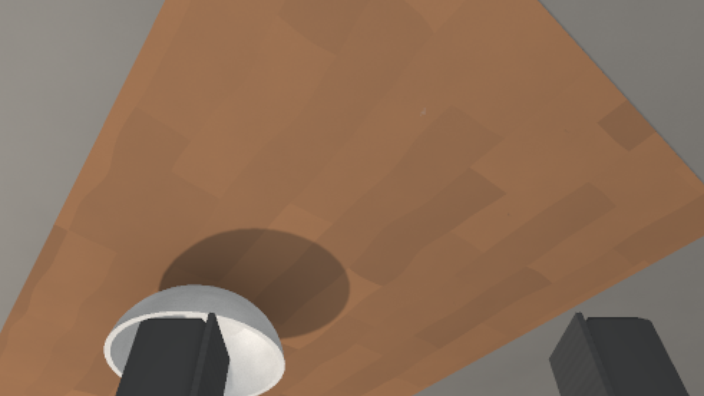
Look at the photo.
(1) What's the along-axis gap between the gripper tips and the bowl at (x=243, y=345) (m)?
Solution: 0.106
(2) Is the bowl to the gripper's left or to its right?
Solution: left
(3) Camera view: point (x=319, y=304) left or right of the gripper?
Solution: left
(4) Which way should the end effector shift to line up with point (x=648, y=102), left or right?
Solution: right
(5) How far forward of the tool tip is point (x=648, y=102), along the tool axis (m)?
Solution: 0.121
(6) What forward distance along the tool axis separates the fingertips from point (x=319, y=304) (m)?
Solution: 0.116
